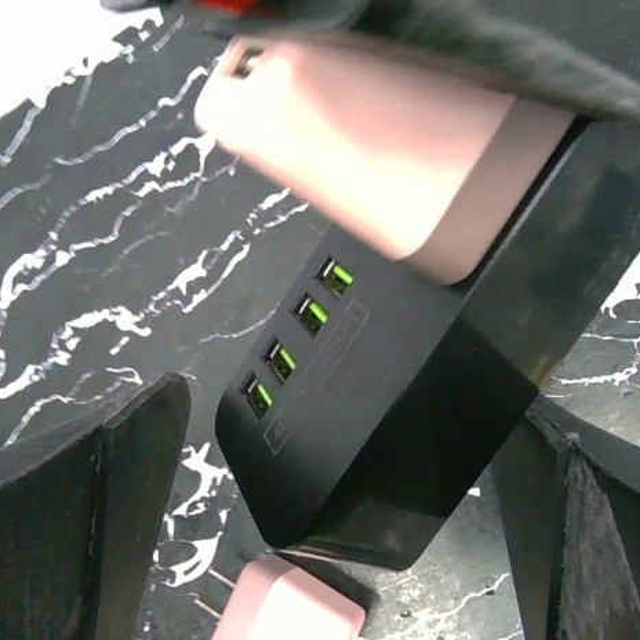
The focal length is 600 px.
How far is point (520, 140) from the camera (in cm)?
8.7
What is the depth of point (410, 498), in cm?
11.4
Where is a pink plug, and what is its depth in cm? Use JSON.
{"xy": [371, 157], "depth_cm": 7.8}
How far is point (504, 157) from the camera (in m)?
0.087
